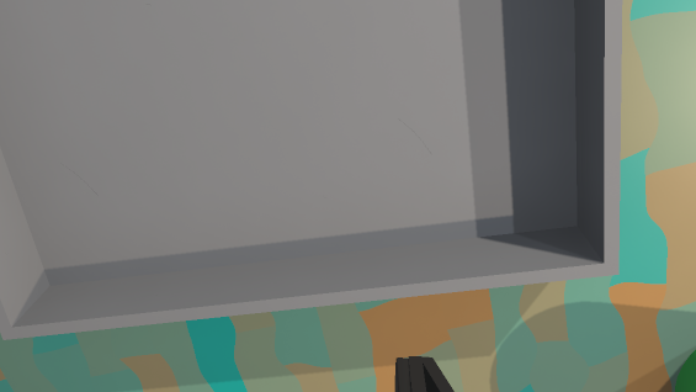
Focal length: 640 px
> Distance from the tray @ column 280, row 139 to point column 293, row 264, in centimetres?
6 cm
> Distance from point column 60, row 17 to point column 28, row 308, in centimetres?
13 cm
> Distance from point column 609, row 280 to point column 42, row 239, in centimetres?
27 cm
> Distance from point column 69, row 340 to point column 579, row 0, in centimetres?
29 cm
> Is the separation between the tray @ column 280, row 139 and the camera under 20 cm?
nope
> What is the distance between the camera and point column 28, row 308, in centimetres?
29 cm
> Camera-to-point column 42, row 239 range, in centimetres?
30 cm
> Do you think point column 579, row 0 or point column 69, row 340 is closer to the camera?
point column 579, row 0
